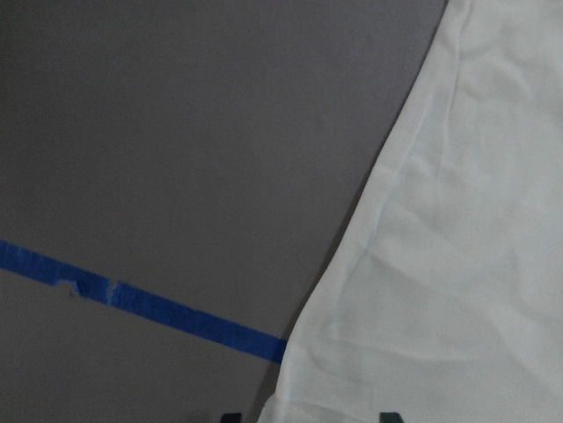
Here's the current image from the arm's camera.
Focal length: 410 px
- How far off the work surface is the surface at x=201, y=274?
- Its height is 0.0 cm.
